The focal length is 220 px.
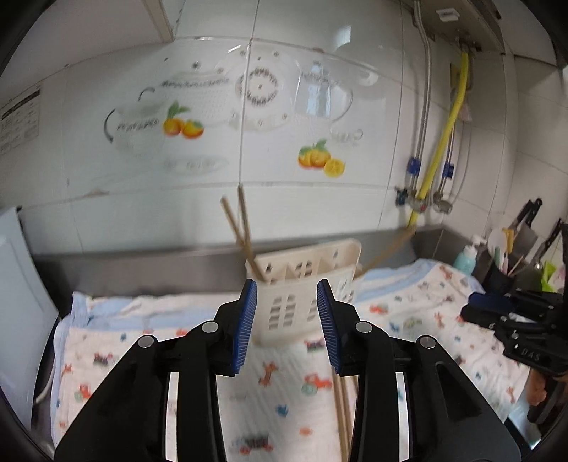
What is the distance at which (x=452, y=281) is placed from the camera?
47.5 centimetres

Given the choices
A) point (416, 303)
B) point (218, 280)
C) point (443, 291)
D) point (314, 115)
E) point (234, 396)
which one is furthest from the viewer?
point (443, 291)

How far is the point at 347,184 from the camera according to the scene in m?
0.422

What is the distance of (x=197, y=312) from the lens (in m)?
0.355

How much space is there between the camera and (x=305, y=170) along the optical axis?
381 millimetres

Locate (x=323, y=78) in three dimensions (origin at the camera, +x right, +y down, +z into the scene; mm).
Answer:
(65, -263, 312)

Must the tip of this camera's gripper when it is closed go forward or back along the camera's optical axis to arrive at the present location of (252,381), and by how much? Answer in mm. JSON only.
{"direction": "forward", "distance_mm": 127}

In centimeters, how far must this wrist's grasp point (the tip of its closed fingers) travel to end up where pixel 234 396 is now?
23.0

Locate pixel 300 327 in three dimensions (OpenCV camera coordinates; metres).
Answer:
(0.022, 0.156, 0.324)

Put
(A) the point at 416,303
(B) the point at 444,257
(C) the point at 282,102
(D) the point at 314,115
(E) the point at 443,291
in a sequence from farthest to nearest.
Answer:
1. (B) the point at 444,257
2. (E) the point at 443,291
3. (A) the point at 416,303
4. (D) the point at 314,115
5. (C) the point at 282,102

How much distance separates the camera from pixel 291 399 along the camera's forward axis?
23.6cm

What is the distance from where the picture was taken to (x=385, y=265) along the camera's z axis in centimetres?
54.1

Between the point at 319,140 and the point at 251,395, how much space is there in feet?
1.382

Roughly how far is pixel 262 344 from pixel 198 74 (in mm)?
435

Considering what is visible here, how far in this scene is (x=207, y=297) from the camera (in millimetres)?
375

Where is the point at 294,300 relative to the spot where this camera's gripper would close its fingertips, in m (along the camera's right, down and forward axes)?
(0.011, 0.061, 0.155)

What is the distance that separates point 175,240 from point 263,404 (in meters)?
0.302

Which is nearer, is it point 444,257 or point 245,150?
point 245,150

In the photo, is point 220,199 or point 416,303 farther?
point 416,303

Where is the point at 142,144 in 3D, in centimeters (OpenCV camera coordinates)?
(-22.2, -13.2, 26.6)

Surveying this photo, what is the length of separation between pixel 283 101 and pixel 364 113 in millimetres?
166

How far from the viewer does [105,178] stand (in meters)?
0.261

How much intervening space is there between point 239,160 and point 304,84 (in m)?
0.172

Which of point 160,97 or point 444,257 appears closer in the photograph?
point 160,97

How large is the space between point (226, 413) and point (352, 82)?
1.868 ft

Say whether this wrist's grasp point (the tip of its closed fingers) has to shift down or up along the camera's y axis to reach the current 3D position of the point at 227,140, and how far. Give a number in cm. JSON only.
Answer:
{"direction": "up", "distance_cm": 17.4}

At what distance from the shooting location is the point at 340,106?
345 mm
